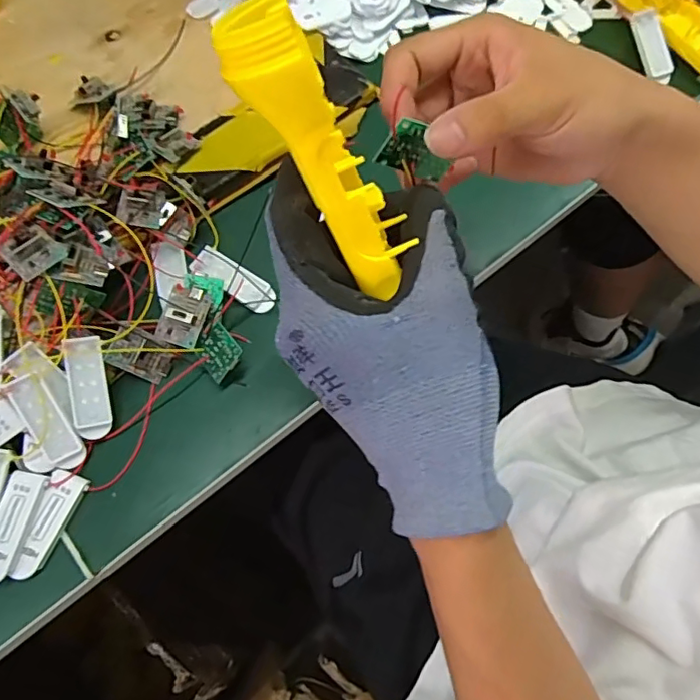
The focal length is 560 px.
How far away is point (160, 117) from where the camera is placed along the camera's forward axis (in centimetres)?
39.1

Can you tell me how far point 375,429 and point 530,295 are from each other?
1.02 metres

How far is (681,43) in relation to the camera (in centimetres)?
44.7

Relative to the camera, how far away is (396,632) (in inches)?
16.00

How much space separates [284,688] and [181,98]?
48.0 centimetres

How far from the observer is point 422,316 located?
0.662 feet

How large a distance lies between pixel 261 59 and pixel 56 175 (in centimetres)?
23.2

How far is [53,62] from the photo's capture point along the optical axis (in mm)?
410

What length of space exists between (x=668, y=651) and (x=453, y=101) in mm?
306

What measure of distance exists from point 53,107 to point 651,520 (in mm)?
475

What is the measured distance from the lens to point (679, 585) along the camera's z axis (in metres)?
0.30

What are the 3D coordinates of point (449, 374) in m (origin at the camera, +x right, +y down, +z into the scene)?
(0.035, 0.009, 0.200)

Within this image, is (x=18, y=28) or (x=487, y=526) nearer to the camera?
(x=487, y=526)

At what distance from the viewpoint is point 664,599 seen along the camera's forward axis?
0.30 metres

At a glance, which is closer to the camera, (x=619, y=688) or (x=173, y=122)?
(x=619, y=688)

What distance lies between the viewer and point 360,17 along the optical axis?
444 millimetres

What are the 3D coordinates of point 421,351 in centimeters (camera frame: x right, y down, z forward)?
(2.5, 0.1, 20.0)

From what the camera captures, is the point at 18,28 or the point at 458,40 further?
the point at 18,28

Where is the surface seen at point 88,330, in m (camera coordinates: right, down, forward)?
(-0.153, -0.011, 0.330)

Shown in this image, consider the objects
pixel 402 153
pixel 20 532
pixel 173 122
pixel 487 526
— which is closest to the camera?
pixel 487 526

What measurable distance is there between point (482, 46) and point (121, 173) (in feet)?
0.77

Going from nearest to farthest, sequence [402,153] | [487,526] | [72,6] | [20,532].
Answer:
[487,526], [402,153], [20,532], [72,6]

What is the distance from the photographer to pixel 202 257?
361 mm
